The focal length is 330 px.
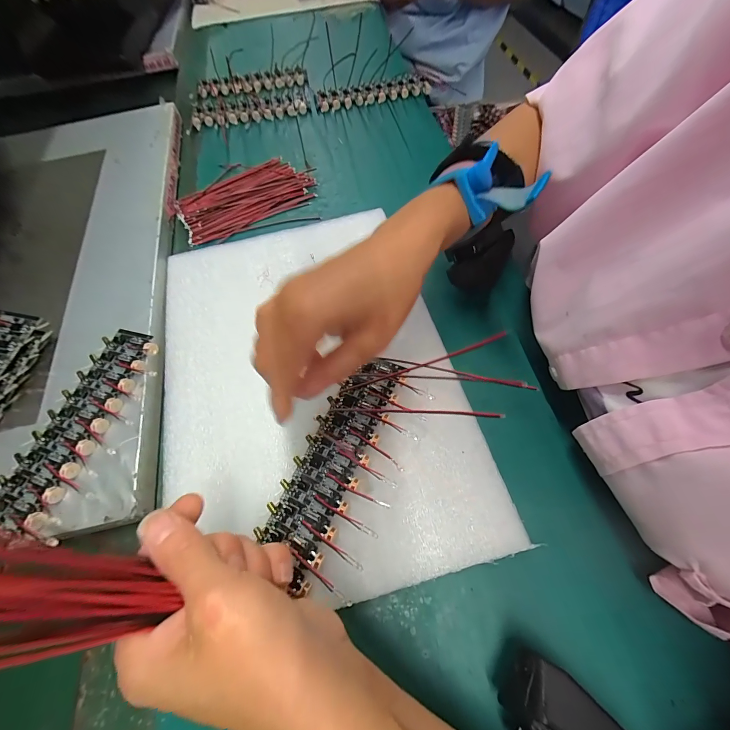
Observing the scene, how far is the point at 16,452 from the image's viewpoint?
0.752 feet

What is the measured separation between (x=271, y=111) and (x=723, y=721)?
670mm

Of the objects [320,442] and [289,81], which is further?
[289,81]

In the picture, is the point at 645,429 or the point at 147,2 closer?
the point at 645,429

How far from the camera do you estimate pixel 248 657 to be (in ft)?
0.367

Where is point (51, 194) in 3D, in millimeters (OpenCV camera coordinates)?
(-402, -219, 424)

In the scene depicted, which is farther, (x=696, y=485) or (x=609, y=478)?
(x=609, y=478)

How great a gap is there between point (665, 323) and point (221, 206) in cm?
39.4

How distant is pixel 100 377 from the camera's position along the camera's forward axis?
0.252 meters

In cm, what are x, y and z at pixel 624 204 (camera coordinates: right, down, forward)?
(13.5, -8.3, 17.2)

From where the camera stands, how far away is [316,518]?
20.5cm

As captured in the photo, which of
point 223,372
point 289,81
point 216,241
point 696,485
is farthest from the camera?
point 289,81

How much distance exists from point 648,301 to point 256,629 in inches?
8.77

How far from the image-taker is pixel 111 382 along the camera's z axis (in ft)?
0.811

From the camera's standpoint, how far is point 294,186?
0.373 meters

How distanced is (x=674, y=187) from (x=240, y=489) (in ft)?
0.957

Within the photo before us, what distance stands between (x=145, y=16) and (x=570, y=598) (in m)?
0.937

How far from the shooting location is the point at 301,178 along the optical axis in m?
0.376

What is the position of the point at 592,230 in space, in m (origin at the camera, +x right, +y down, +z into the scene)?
(0.130, -0.076, 0.188)

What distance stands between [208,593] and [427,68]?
1140 millimetres

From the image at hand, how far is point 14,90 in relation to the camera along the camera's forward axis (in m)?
0.540

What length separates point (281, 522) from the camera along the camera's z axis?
0.207 m

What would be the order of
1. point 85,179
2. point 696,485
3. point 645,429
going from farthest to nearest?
point 85,179, point 645,429, point 696,485
